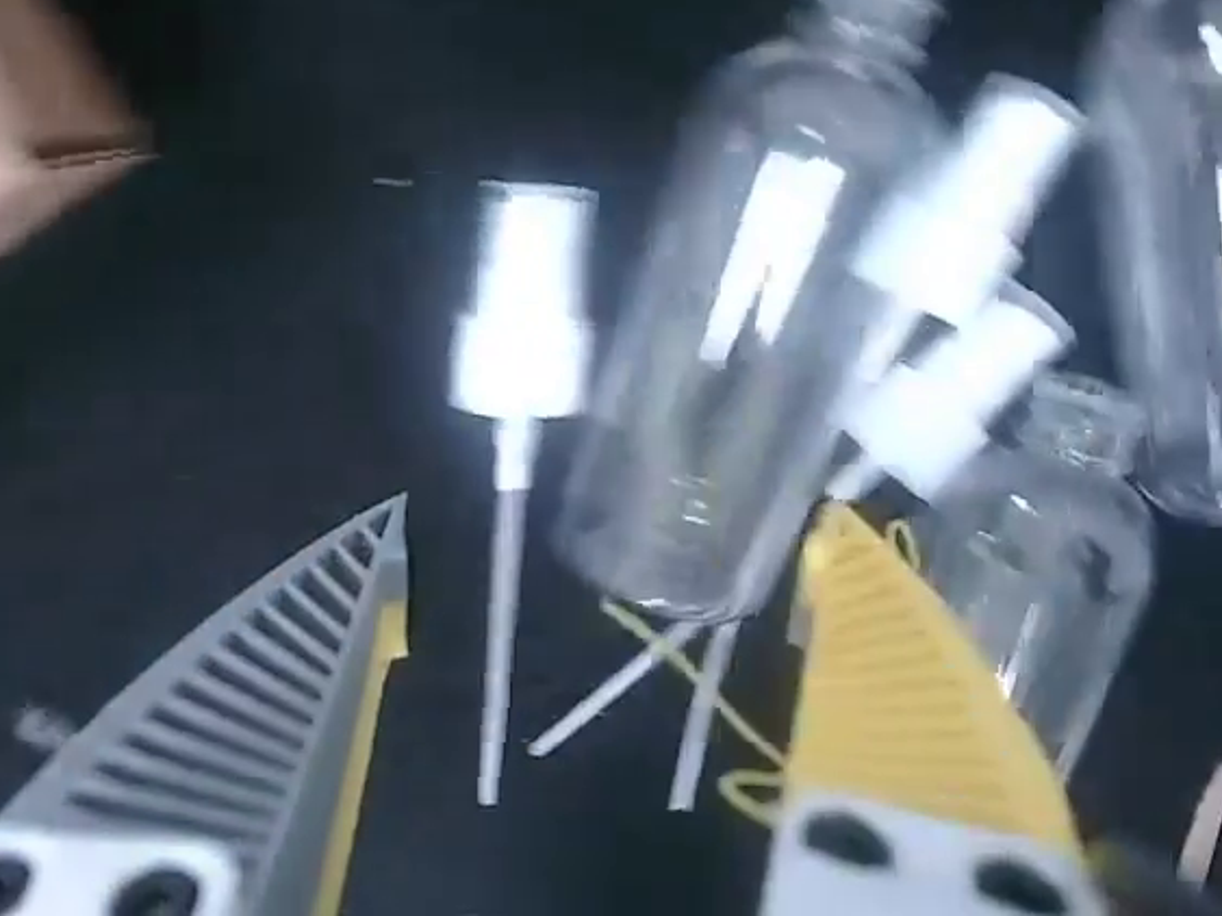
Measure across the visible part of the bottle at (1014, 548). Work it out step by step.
Real size ≈ 5.0 cm
Edge pixels: (929, 510), (1143, 606)
Size in pixels = √((1143 - 929)² + (606 - 510)²) = 235 px
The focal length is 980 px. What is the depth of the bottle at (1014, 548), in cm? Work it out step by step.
Depth = focal length · real size / size in pixels = 980 · 5.0 / 235 = 20.9 cm
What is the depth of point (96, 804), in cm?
7.7
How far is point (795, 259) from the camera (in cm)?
18.7
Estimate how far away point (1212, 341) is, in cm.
19.2
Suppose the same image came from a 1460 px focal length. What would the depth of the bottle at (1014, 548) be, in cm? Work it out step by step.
Depth = focal length · real size / size in pixels = 1460 · 5.0 / 235 = 31.1 cm
